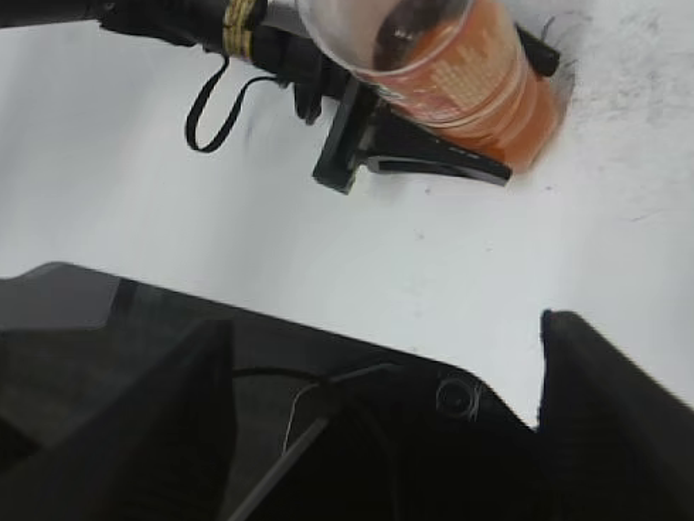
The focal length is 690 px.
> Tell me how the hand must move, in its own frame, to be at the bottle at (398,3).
right by 6 millimeters; up by 48 millimeters; forward by 113 millimeters
